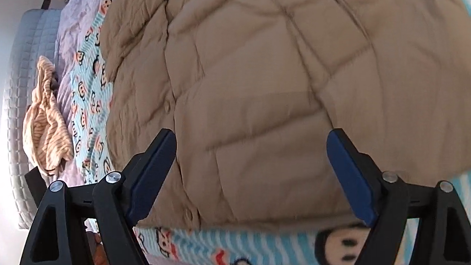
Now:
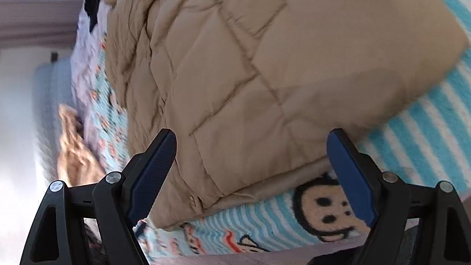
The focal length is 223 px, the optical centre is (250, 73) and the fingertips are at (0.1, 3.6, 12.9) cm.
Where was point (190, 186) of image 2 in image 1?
[193, 200]
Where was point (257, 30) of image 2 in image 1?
[332, 63]
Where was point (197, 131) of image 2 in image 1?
[221, 148]
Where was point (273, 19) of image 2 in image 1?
[353, 58]
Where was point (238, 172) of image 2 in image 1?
[270, 204]
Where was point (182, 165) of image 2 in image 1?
[188, 177]
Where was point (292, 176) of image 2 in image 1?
[332, 219]
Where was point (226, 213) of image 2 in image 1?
[225, 233]
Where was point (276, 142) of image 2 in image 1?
[326, 185]
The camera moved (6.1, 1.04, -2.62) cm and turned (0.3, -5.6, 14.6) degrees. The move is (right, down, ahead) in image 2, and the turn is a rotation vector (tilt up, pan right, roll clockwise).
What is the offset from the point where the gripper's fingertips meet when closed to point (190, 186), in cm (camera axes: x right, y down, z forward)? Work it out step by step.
Match in image 1: (193, 200)
Lens distortion: too large to triangulate
Depth ≈ 20.9 cm
Right of the camera ≈ -6.4 cm
Down from the camera ≈ 12.0 cm
From the fingertips = (right, down, depth) - fingertips = (-6.4, 12.0, 20.9) - (0.1, 3.6, 12.9) = (-6.5, 8.4, 8.0) cm
Between the fingers? no
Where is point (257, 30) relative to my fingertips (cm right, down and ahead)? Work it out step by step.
Match in image 1: (332, 63)
Lens distortion: small
Without the rotation = (332, 63) rotated by (-0.3, 5.6, -14.6) degrees = (352, 40)
Parallax in x = 352 - 257 = 95 px
Pixels from centre = 352 - 250 = 102 px
Depth = (focal length * move right - pixels from centre * move ahead) / parallax = (223 * 6.1 - 102 * (-2.62)) / 95 = (1360.3 - (-267.24)) / 95 = 1627.54 / 95 = 17.1 cm
Right of the camera = (x - centre x) * depth / focal length = (257 - 250) * 17.1 / 223 = 0.5 cm
Down from the camera = (y - centre y) * depth / focal length = (30 - 73) * 17.1 / 223 = -3.3 cm
From the fingertips = (right, down, depth) - fingertips = (0.5, -3.3, 17.1) - (0.1, 3.6, 12.9) = (0.4, -6.9, 4.2) cm
Between the fingers? no
